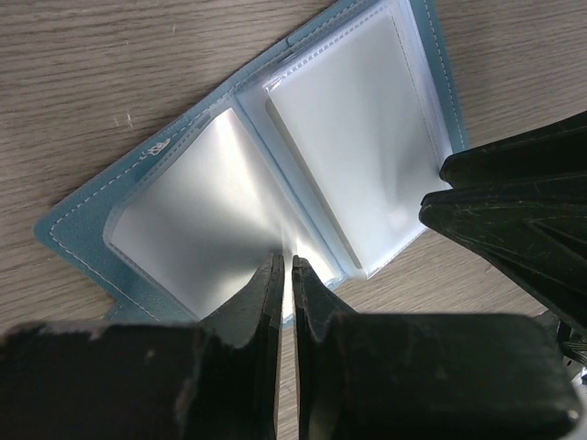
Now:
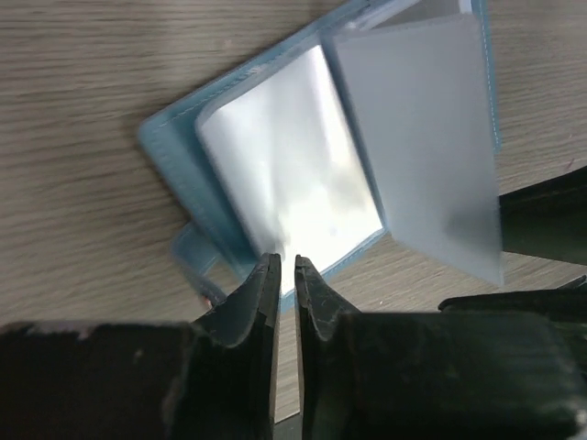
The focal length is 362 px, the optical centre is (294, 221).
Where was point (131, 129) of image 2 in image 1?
[31, 221]
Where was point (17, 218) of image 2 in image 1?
out of view
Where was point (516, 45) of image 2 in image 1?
[487, 62]
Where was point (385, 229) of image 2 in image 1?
[345, 275]
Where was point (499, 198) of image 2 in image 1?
moved
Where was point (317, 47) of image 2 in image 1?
[230, 109]
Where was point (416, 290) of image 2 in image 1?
hidden
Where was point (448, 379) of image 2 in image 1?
on the gripper
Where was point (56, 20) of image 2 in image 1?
out of view
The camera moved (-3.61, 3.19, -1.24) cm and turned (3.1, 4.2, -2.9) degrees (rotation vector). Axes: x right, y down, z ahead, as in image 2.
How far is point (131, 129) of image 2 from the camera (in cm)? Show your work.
In image 1: (31, 221)
Lens distortion: small
Without the rotation = (31, 221) rotated by (-3.1, -4.2, 2.9) degrees = (-12, 226)
Parallax in x = -12 - 131 = -143 px
Pixels from centre = -12 - 294 = -306 px
Depth = (focal length * move right - pixels from centre * move ahead) / parallax = (362 * (-3.61) - (-306) * (-1.24)) / (-143) = (-1306.82 - 379.44) / (-143) = -1686.26 / (-143) = 11.8 cm
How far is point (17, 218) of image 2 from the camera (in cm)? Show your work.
In image 1: out of view, so can't triangulate
Depth by eye ≈ 11.4 cm
